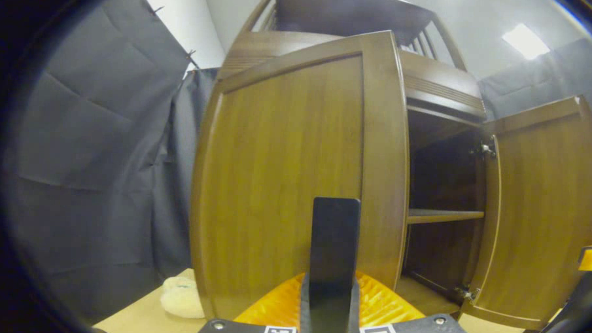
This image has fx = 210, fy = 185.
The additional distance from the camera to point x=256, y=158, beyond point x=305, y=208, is 2.4 centimetres.
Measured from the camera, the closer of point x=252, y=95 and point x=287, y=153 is point x=287, y=153.
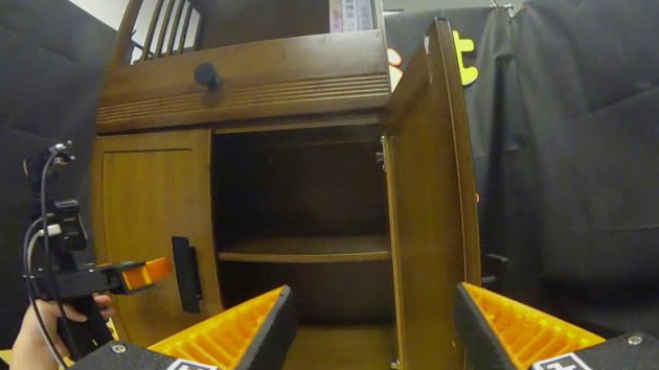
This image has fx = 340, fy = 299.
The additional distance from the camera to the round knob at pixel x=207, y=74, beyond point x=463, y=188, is 29.0 centimetres.
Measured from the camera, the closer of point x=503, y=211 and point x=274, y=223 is point x=274, y=223.
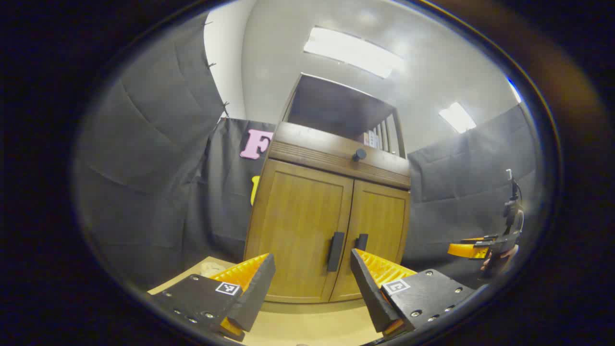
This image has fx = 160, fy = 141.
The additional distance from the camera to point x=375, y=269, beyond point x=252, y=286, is 2.6 centimetres.
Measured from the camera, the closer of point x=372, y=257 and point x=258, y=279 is point x=258, y=279.
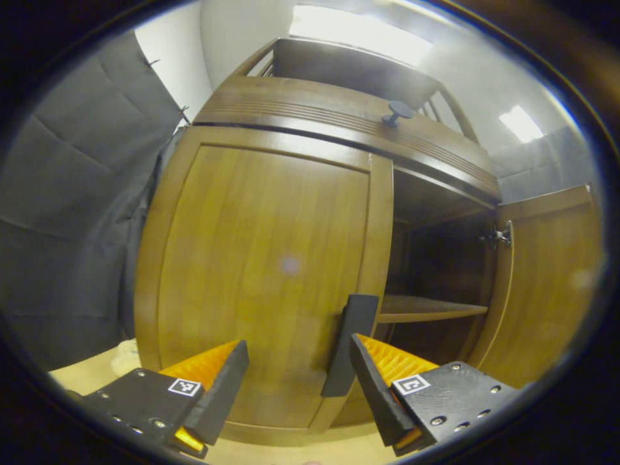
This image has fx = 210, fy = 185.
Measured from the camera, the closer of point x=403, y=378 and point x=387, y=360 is point x=403, y=378.
